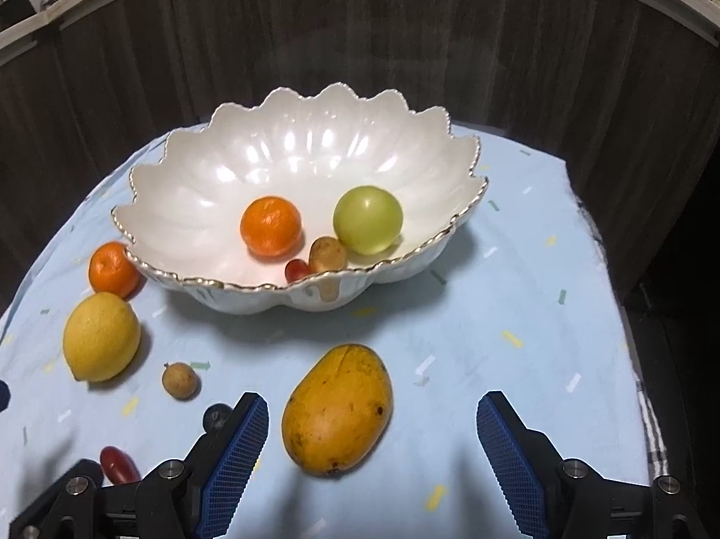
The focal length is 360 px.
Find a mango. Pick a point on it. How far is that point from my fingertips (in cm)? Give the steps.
Where the fingertips would meet: at (374, 400), depth ≈ 12.9 cm
Mango: at (338, 410), depth ≈ 15.9 cm
Ahead = object depth − fingertip depth = 15.9 − 12.9 = 3.0 cm
Right of the fingertips ≈ -1.6 cm
Down from the fingertips ≈ 1.3 cm
Straight-line distance = √(ahead² + right² + down²) = √(3.0² + (-1.6)² + 1.3²) = 3.6 cm
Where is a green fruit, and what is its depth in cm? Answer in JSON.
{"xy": [368, 219], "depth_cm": 22.7}
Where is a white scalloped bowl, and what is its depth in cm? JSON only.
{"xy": [182, 182], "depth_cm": 28.4}
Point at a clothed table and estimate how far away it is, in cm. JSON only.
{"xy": [529, 320], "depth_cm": 22.4}
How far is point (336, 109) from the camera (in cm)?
33.2
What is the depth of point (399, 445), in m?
0.18
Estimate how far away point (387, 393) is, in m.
0.18
